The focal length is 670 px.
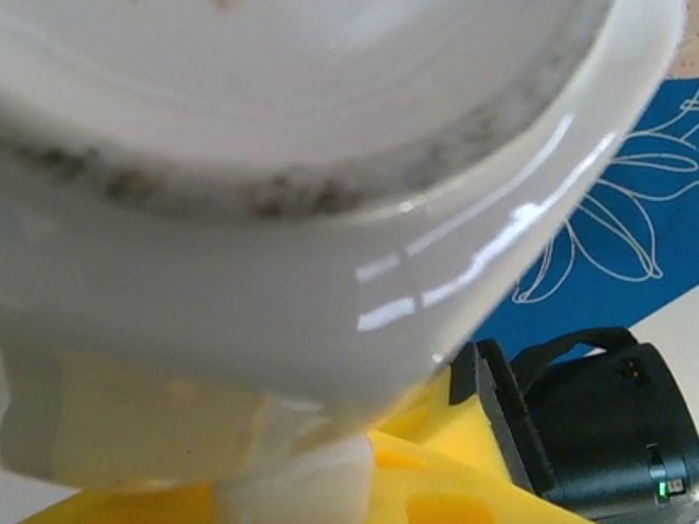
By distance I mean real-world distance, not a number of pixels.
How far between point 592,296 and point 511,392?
1.705ft

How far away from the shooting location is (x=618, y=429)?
9.49 inches

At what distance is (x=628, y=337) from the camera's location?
0.264m

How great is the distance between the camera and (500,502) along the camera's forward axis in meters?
0.073

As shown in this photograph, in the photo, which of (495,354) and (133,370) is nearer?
(133,370)

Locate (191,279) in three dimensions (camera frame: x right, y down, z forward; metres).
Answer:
(-0.012, 0.001, 0.051)

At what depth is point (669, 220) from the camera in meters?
0.640

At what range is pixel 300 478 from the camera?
0.208ft

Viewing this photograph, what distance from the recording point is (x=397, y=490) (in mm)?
75

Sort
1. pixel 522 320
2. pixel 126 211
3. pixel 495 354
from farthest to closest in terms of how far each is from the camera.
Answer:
pixel 522 320
pixel 495 354
pixel 126 211

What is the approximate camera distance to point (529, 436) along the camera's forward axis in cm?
18.7

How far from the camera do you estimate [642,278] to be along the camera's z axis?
2.164ft

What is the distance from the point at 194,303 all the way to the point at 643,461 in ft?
0.743

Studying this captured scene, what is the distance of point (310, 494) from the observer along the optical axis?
0.210ft

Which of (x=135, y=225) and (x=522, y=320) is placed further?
(x=522, y=320)

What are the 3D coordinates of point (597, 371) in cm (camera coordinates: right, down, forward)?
(8.8, 3.9, 25.1)

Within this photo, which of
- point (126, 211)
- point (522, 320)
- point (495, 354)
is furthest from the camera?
point (522, 320)

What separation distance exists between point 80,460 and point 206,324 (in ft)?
0.077

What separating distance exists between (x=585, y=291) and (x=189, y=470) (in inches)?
25.97

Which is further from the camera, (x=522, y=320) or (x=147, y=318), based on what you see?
(x=522, y=320)

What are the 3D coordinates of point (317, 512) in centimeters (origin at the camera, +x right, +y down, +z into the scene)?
(-0.3, 2.4, 6.4)
